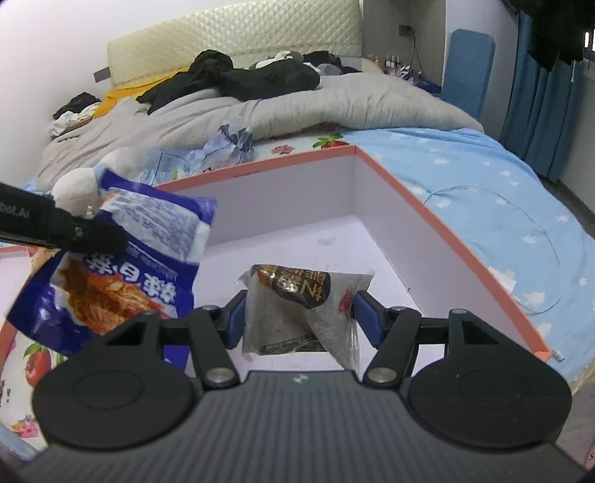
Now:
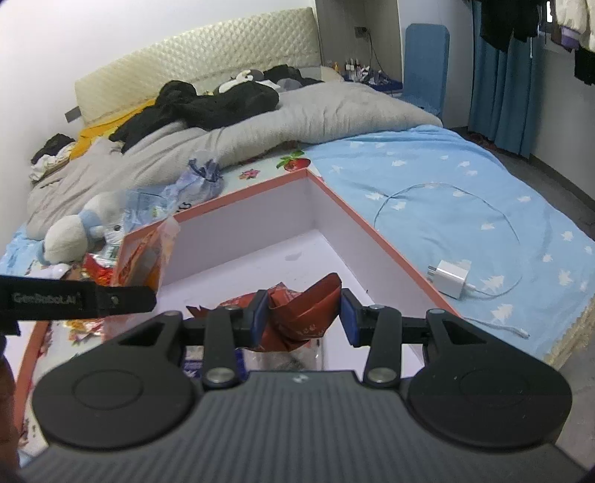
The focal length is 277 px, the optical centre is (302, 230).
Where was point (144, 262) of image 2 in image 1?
moved
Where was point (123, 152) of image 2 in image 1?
[149, 113]
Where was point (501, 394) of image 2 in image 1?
on the gripper
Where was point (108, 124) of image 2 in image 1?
[136, 88]
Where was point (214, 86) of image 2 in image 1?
[250, 63]
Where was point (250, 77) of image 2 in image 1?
[290, 57]
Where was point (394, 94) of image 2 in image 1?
[434, 96]
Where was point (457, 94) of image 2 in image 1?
[493, 107]
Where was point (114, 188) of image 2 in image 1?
[135, 146]
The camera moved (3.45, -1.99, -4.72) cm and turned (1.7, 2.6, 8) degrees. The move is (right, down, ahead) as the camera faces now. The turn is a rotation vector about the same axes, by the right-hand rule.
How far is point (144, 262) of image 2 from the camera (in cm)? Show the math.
Match in image 1: it moved, so can't triangulate
Depth ≈ 16.9 cm
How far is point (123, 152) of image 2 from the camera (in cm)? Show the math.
Match in image 1: (149, 113)
Lens distortion: too large to triangulate
Depth ≈ 87.0 cm
